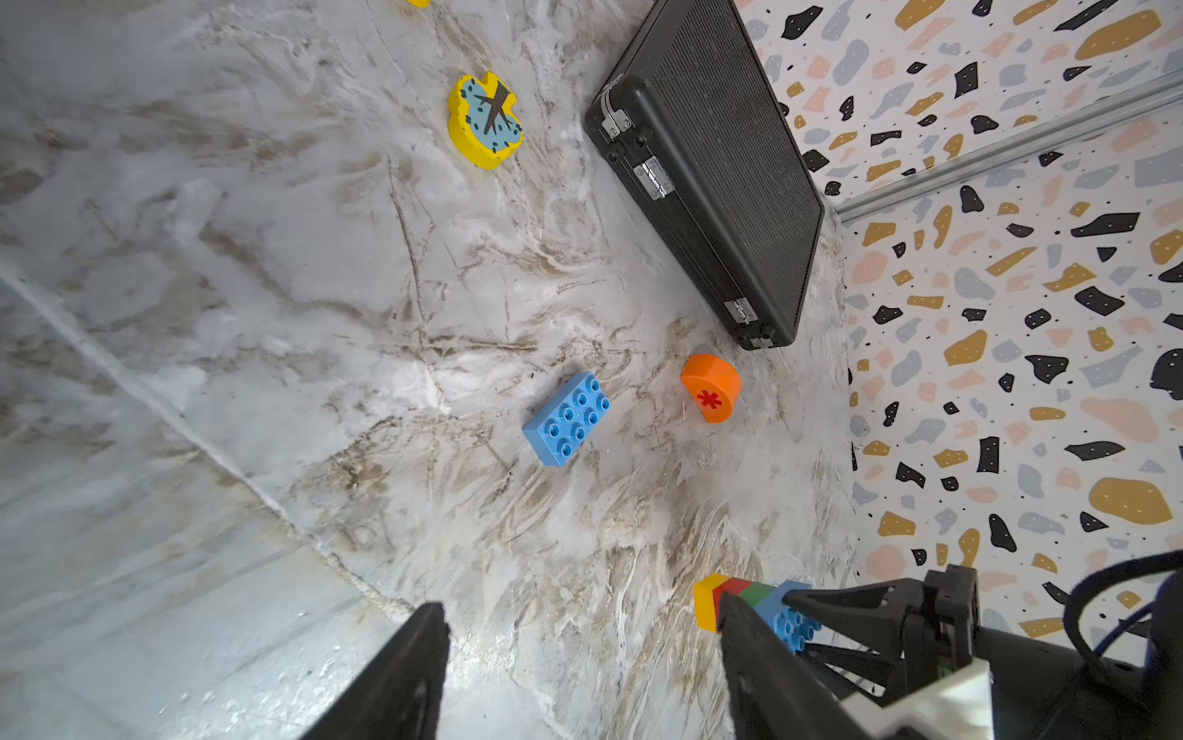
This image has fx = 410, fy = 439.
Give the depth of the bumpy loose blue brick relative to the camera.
approx. 11.2 inches
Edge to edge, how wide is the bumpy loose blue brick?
approx. 1.4 inches
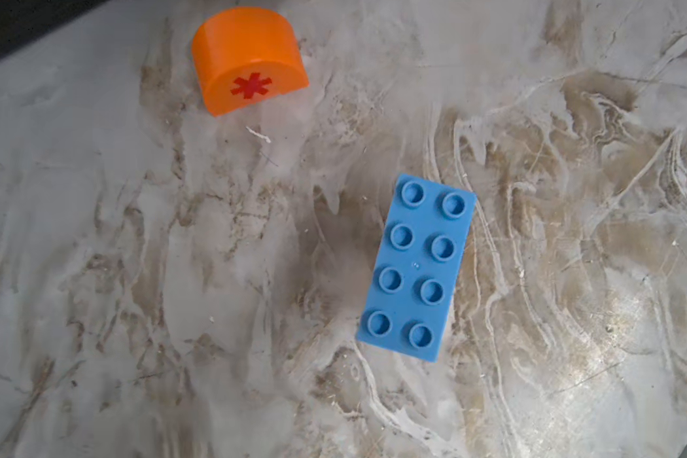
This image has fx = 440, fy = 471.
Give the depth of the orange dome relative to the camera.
approx. 9.5 inches
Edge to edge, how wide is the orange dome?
approx. 2.3 inches
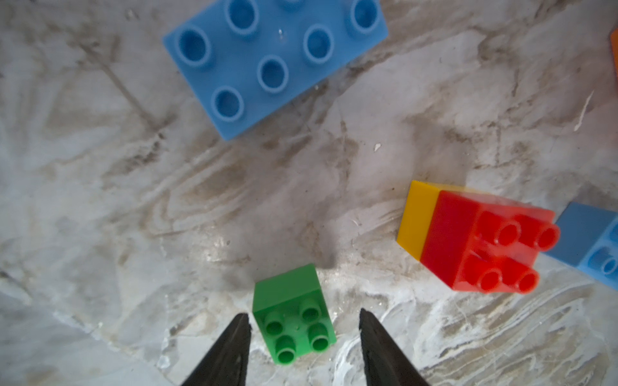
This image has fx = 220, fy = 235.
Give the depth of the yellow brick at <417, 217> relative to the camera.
approx. 3.9 inches
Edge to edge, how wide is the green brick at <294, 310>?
approx. 1.2 inches
